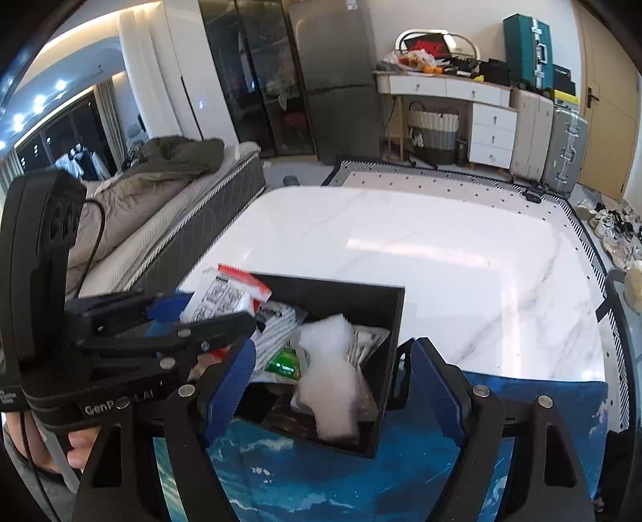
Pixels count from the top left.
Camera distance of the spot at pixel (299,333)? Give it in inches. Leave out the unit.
7.1
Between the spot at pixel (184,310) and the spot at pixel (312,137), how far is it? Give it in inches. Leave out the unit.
72.9
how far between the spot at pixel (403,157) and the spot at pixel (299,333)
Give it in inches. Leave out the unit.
74.0
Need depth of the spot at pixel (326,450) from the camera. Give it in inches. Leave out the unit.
6.1
